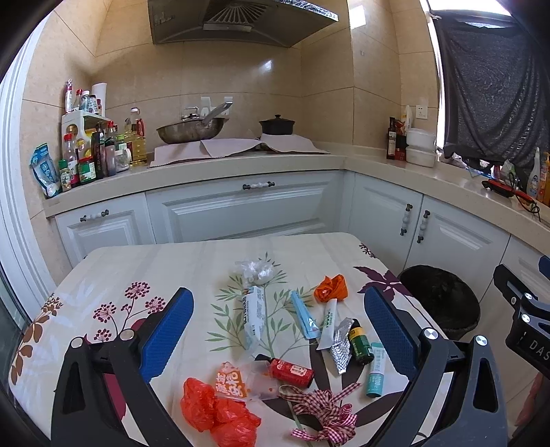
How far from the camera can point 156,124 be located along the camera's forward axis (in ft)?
2.965

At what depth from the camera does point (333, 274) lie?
39.0cm

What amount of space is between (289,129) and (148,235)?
79.7 centimetres

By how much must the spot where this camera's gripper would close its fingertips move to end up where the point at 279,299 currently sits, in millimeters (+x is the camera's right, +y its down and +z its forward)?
(4, 78, 201)

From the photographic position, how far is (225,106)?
559mm

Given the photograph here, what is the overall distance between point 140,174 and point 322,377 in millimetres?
661

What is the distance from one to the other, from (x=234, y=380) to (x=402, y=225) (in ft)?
2.265

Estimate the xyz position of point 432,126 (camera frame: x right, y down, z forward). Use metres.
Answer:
(0.879, -0.589, 0.846)

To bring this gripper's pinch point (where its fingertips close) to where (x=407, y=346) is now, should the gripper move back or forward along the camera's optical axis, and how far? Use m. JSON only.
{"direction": "back", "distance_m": 0.068}

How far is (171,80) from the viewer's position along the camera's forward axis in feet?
2.728

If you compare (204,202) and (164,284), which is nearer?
(164,284)

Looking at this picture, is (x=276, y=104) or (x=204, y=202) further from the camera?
(x=276, y=104)

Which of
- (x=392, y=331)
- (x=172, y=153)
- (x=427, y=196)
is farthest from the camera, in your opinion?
(x=172, y=153)

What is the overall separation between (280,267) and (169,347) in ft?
1.119

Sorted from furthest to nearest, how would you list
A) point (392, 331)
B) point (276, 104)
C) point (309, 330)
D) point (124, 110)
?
1. point (276, 104)
2. point (124, 110)
3. point (309, 330)
4. point (392, 331)

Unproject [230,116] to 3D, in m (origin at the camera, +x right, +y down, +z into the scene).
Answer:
(-0.273, -0.659, 1.074)

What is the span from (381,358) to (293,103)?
1.404 metres

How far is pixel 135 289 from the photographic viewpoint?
32.7cm

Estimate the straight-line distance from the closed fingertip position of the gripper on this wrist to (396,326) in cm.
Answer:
7.7

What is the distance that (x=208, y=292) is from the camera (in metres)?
0.341

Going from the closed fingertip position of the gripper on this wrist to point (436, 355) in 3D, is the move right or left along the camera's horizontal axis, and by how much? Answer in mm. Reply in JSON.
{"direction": "right", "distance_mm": 58}

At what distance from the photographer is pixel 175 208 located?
637mm

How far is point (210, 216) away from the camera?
2.300ft

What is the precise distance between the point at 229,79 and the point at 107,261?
1123 mm

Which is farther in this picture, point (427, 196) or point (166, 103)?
point (166, 103)

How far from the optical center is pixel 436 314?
462mm

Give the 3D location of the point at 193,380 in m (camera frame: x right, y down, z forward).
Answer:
(-0.084, 0.150, 0.159)
